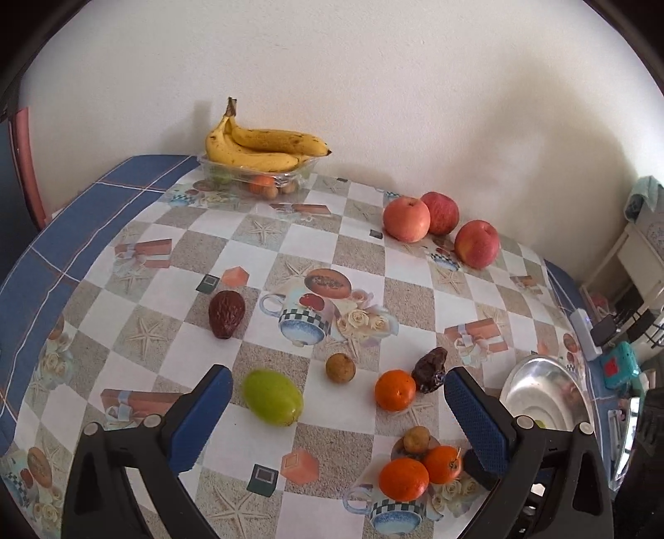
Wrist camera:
A person stands across from the camera looking straight at it. To that person, is the dark brown wrinkled fruit at column 227, row 306 on the left or right side of the small brown fruit at column 340, row 367?
=> right
Suppose a light puff of air blows the small brown fruit at column 340, row 367 slightly toward the camera's right. Do the small brown fruit at column 340, row 367 and the dark brown wrinkled fruit at column 227, row 306 end up further apart or closer together?
=> further apart
